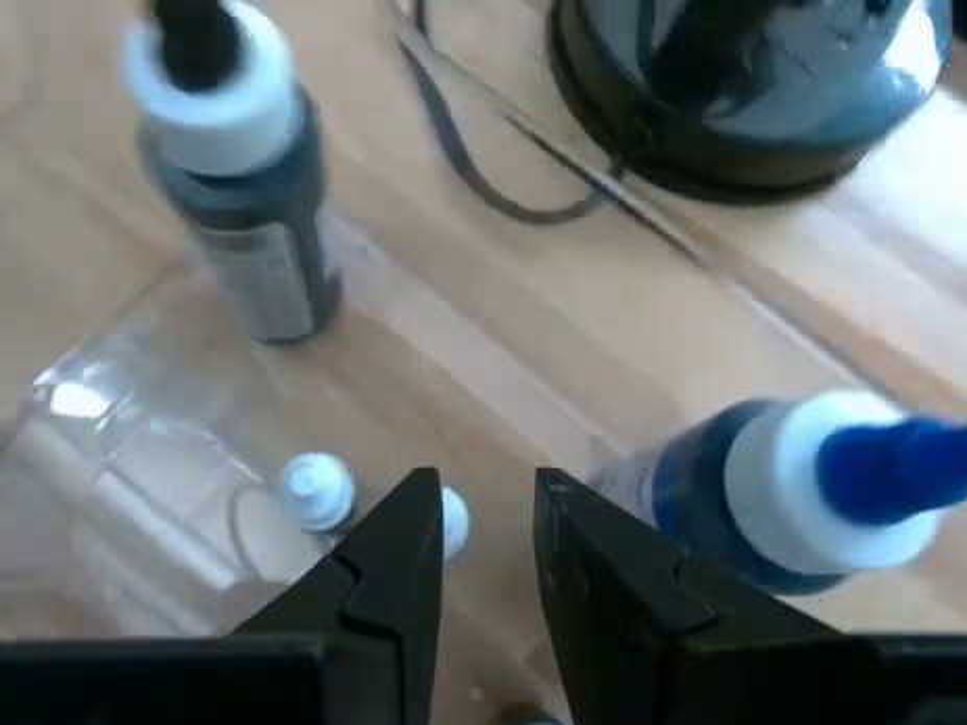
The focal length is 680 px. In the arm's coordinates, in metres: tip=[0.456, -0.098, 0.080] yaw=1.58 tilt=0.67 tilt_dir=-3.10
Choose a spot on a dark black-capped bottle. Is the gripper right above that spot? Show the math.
Dark black-capped bottle: pixel (241, 155)
Spot straight below the gripper: (472, 534)
Error right in the image ≈ -0.044 m
Error up in the image ≈ 0.060 m
Image right, in the arm's axes = (cos(yaw), sin(yaw)) = (cos(1.58), sin(1.58)) = (-0.009, 1.000)
Image up, in the arm's axes = (-sin(yaw), cos(yaw)) = (-1.000, -0.009)
Move = error right × image right + error up × image up = -0.044 × (-0.009, 1.000) + 0.060 × (-1.000, -0.009) = (-0.060, -0.045) m
Goal = tip + move = (0.456, -0.098) + (-0.060, -0.045) = (0.396, -0.143) m
Distance to move = √((-0.060)² + (-0.045)²) = 0.075 m
Lined up (within 0.02 m)? 0.075 ≥ 0.02, so no
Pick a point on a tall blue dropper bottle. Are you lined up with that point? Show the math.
Tall blue dropper bottle: pixel (815, 492)
Spot straight below the gripper: (472, 534)
Error right in the image ≈ 0.050 m
Error up in the image ≈ 0.000 m
Image right, in the arm's axes = (cos(yaw), sin(yaw)) = (cos(1.58), sin(1.58)) = (-0.009, 1.000)
Image up, in the arm's axes = (-sin(yaw), cos(yaw)) = (-1.000, -0.009)
Move = error right × image right + error up × image up = 0.050 × (-0.009, 1.000) + 0.000 × (-1.000, -0.009) = (0.000, 0.050) m
Goal = tip + move = (0.456, -0.098) + (0.000, 0.050) = (0.456, -0.048) m
Distance to move = √(0.000² + 0.050²) = 0.050 m
Lined up (within 0.02 m)? 0.050 ≥ 0.02, so no
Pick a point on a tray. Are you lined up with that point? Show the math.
Tray: pixel (63, 418)
Spot straight below the gripper: (472, 534)
Error right in the image ≈ -0.118 m
Error up in the image ≈ 0.031 m
Image right, in the arm's axes = (cos(yaw), sin(yaw)) = (cos(1.58), sin(1.58)) = (-0.009, 1.000)
Image up, in the arm's axes = (-sin(yaw), cos(yaw)) = (-1.000, -0.009)
Move = error right × image right + error up × image up = -0.118 × (-0.009, 1.000) + 0.031 × (-1.000, -0.009) = (-0.030, -0.118) m
Goal = tip + move = (0.456, -0.098) + (-0.030, -0.118) = (0.426, -0.216) m
Distance to move = √((-0.030)² + (-0.118)²) = 0.122 m
Lined up (within 0.02 m)? 0.122 ≥ 0.02, so no
